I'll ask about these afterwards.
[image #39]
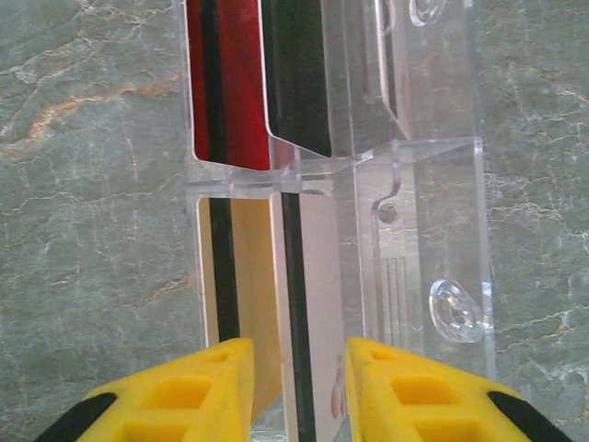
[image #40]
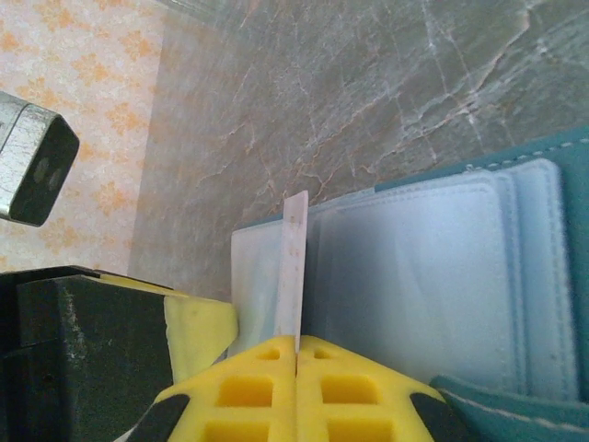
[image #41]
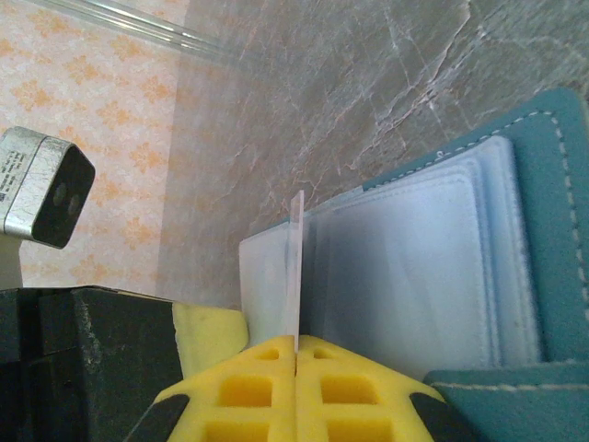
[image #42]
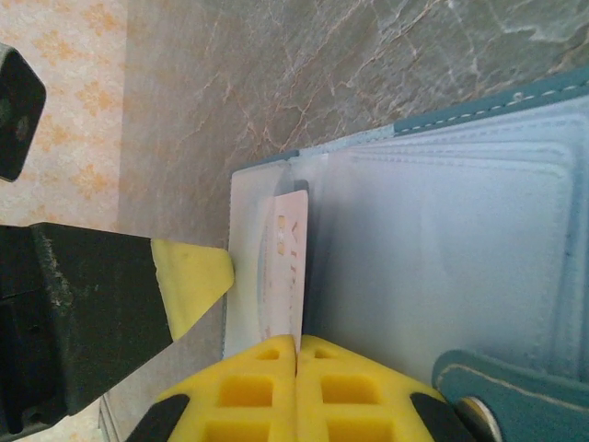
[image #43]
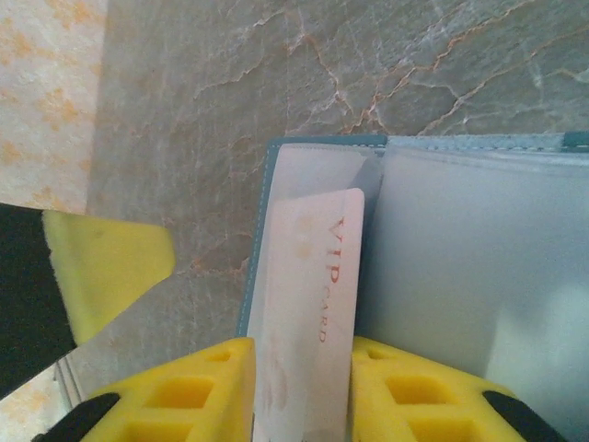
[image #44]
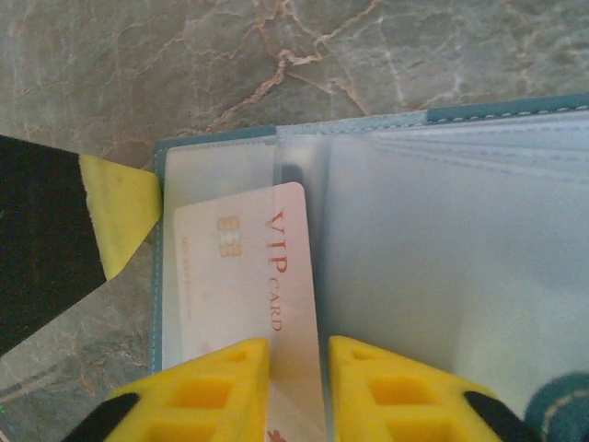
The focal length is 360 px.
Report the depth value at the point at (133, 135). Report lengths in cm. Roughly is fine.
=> about 15 centimeters
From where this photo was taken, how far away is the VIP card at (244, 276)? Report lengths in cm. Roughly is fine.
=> about 11 centimeters
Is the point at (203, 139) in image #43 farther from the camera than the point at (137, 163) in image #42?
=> no
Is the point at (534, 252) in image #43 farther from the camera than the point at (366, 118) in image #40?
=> no
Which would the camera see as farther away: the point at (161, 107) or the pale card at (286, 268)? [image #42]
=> the point at (161, 107)
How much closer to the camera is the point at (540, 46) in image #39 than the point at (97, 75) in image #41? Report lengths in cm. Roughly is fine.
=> 46 centimeters
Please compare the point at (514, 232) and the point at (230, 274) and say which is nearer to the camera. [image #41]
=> the point at (514, 232)
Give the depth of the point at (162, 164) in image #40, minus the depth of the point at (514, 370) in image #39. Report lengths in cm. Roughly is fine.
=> 22 centimeters
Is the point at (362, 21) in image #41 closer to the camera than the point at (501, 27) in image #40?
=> no
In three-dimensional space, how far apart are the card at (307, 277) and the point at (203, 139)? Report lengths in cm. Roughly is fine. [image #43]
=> about 14 centimeters
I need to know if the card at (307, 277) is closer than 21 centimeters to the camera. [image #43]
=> yes
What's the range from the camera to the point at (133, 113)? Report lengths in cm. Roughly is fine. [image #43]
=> about 31 centimeters
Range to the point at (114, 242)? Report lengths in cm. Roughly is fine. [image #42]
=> about 12 centimeters
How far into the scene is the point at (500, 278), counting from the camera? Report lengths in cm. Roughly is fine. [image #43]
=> about 7 centimeters
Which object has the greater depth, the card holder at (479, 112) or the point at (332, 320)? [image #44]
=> the point at (332, 320)
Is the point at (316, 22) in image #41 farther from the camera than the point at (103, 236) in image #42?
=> yes
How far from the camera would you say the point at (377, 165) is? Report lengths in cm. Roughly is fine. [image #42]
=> about 10 centimeters
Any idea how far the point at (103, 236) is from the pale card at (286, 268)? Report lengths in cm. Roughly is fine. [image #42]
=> about 6 centimeters
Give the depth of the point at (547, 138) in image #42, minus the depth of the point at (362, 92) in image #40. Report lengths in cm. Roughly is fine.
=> -6 centimeters
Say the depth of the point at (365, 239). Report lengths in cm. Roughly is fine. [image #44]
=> about 9 centimeters
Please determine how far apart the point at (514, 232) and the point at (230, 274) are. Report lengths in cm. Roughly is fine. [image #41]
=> about 18 centimeters
